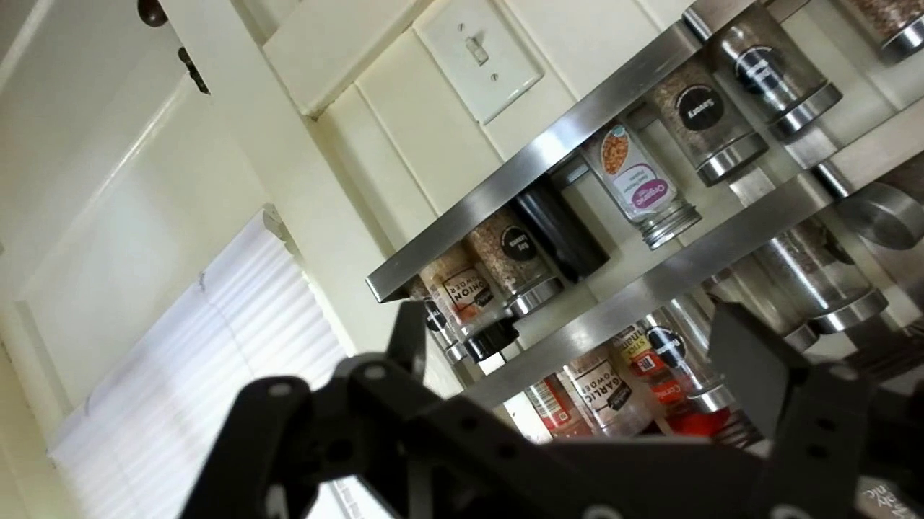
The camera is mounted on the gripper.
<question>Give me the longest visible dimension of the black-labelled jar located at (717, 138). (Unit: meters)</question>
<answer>Approx. 0.08 m.</answer>
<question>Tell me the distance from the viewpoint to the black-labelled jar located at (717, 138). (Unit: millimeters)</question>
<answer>Approx. 346 mm.</answer>
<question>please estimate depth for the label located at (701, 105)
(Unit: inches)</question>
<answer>Approx. 14 in.</answer>
